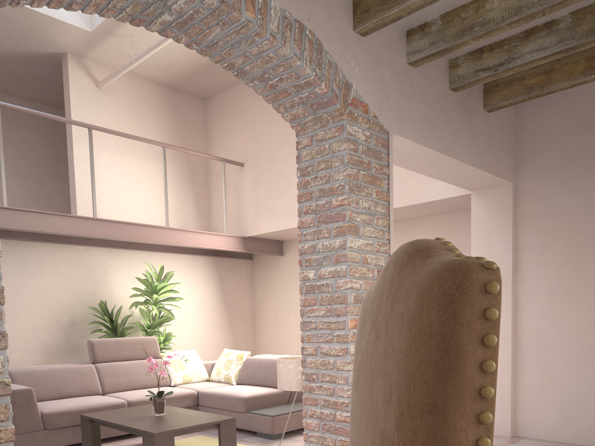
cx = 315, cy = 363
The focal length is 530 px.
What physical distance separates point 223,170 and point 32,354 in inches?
128

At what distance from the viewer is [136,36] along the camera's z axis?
5.82 metres

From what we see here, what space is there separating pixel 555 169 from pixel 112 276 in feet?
16.5

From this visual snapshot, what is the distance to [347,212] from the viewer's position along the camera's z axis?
2986 mm

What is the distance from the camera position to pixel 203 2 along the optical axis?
227cm

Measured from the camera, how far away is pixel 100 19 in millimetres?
5536

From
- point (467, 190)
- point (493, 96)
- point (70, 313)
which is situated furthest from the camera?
point (70, 313)

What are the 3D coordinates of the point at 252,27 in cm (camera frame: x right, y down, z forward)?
(-29, -156, 244)

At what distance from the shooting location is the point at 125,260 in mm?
6645

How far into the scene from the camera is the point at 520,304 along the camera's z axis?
15.3ft

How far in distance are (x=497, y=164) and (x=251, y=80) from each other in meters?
2.36

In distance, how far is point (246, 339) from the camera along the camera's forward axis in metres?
8.13

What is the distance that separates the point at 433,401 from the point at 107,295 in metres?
6.49

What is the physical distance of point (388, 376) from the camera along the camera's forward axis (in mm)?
790

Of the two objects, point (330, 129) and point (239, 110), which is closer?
point (330, 129)

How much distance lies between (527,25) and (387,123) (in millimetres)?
1094

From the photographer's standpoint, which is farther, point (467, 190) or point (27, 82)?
point (27, 82)

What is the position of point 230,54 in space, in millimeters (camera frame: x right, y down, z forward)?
(-430, -1566, 2665)

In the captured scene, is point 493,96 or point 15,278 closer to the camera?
point 493,96

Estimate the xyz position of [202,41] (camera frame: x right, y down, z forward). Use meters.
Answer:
(-0.55, -1.57, 2.57)

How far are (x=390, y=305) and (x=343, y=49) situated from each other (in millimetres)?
2633

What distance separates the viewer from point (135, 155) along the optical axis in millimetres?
6789

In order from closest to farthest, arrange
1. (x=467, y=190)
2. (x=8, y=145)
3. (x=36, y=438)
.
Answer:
(x=36, y=438) < (x=467, y=190) < (x=8, y=145)
